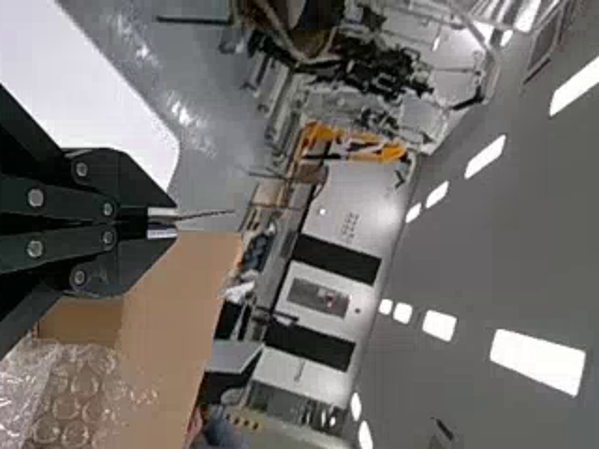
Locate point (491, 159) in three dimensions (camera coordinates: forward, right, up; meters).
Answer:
(5.160, 2.558, 0.863)

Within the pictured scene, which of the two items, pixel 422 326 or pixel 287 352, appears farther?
pixel 287 352

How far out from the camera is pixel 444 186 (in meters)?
7.32

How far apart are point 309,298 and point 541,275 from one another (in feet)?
24.43

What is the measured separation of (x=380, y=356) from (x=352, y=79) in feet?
21.31

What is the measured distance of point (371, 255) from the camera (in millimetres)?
9961

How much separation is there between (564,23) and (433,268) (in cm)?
377.3

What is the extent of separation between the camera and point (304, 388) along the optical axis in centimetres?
1008.4

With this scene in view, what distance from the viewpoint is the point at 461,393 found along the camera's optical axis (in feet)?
12.70

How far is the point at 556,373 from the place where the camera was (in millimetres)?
2458

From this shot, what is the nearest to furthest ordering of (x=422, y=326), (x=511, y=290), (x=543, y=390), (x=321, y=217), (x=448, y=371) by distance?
(x=543, y=390) → (x=511, y=290) → (x=448, y=371) → (x=422, y=326) → (x=321, y=217)

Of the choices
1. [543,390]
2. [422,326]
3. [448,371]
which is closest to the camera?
[543,390]

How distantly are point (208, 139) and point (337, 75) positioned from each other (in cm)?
104.9

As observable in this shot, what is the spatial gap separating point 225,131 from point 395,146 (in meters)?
3.67

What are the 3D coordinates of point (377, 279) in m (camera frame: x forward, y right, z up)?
(9.982, 1.954, -1.379)

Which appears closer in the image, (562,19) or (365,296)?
(562,19)

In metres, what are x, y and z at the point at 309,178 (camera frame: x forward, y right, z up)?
(4.528, 0.126, 0.512)

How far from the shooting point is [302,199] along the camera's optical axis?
32.643 feet

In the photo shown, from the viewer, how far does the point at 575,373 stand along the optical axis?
2289mm

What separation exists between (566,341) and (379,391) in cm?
540.0

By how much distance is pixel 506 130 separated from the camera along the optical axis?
4.93 metres

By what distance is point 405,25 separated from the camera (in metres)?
5.44

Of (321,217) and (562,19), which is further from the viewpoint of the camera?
(321,217)
